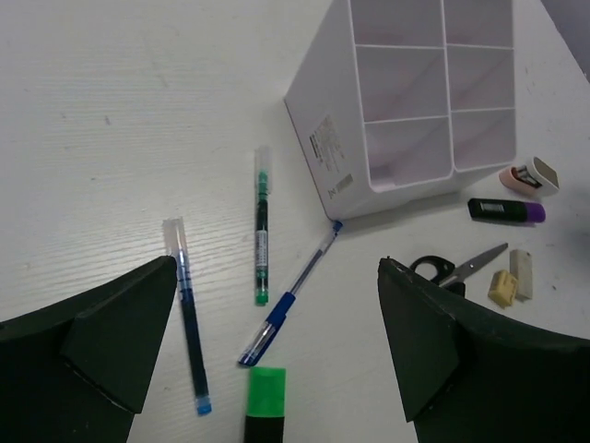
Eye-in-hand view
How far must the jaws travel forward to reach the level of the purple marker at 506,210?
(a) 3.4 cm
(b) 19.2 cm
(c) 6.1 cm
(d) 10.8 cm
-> b
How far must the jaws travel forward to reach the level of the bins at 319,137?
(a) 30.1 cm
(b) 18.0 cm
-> b
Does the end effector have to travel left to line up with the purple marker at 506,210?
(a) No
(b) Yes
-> a
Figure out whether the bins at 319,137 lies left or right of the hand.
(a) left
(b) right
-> b
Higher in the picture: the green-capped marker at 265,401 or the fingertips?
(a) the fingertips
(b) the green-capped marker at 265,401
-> a
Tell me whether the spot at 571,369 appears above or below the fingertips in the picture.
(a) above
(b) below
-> b
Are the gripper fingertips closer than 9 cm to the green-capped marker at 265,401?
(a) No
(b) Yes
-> a
